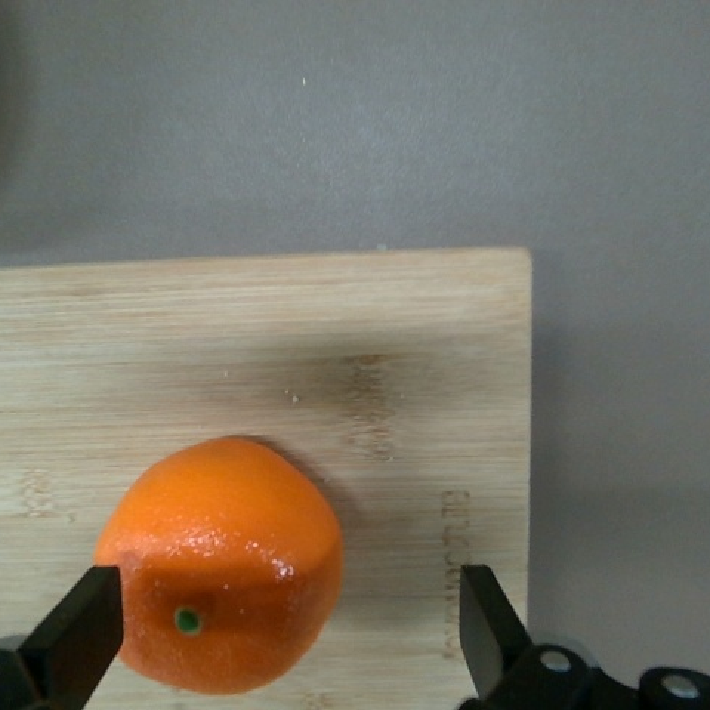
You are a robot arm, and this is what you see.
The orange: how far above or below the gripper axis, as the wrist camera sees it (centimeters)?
1.5 centimetres up
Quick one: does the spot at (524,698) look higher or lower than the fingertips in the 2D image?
lower
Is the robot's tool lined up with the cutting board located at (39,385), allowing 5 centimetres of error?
no
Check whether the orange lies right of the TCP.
no
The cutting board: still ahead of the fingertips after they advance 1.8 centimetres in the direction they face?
yes
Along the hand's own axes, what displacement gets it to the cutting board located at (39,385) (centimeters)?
9.3 centimetres left / 5.0 centimetres up / 4.3 centimetres forward
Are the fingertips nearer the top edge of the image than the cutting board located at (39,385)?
no
